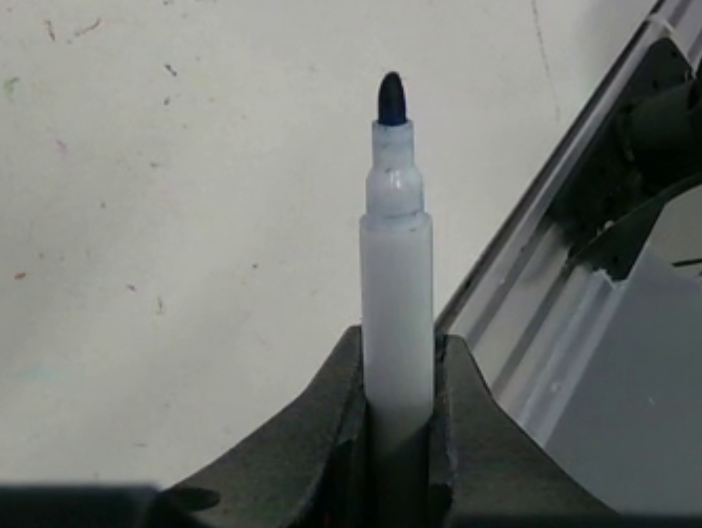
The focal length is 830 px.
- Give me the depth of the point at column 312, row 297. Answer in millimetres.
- 403mm
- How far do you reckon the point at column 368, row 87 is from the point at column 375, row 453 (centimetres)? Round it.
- 37cm
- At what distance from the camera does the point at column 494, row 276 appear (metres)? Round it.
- 0.46m
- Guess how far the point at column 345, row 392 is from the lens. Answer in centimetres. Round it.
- 11cm
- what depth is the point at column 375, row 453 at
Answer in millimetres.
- 90mm
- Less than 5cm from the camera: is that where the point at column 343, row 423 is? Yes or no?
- No
